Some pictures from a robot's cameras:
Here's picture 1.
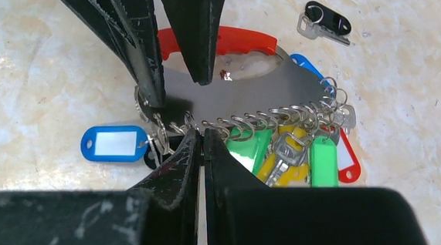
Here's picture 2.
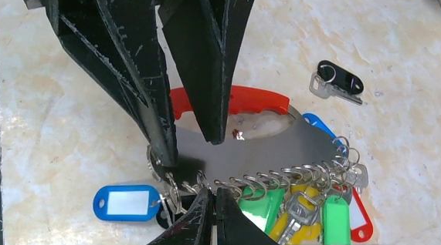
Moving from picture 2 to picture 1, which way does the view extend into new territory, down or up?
down
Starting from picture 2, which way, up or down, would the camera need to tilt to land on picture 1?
down
